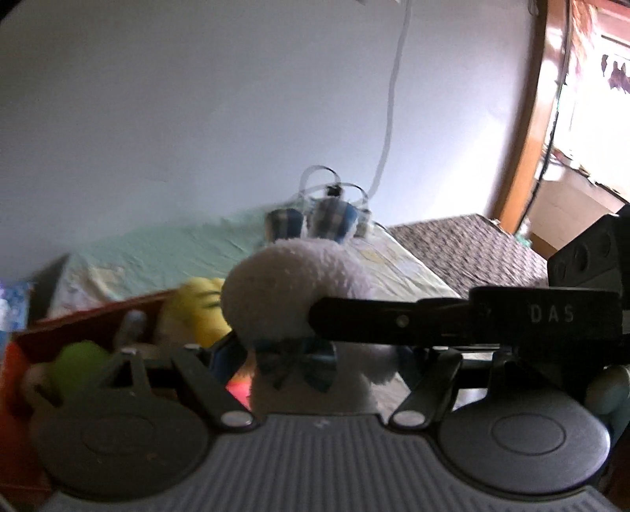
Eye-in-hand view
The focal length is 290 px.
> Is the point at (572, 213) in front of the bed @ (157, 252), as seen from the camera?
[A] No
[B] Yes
A
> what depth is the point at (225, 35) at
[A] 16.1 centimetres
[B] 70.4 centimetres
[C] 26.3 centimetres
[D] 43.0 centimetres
D
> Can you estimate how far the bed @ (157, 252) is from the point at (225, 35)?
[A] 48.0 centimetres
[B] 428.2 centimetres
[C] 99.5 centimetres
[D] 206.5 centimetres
A
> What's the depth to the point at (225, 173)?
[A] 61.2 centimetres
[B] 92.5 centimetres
A
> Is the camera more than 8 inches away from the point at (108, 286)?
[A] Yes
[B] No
A
